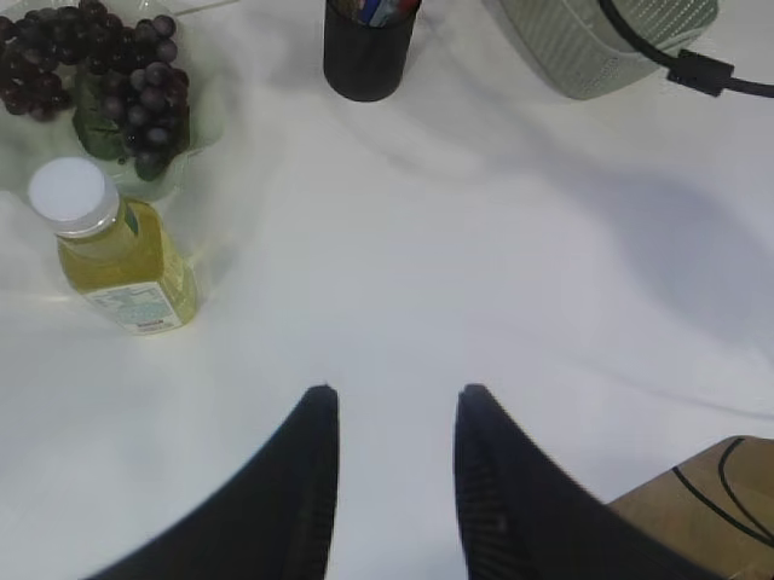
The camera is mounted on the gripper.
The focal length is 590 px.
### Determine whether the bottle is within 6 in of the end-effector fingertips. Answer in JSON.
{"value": false}

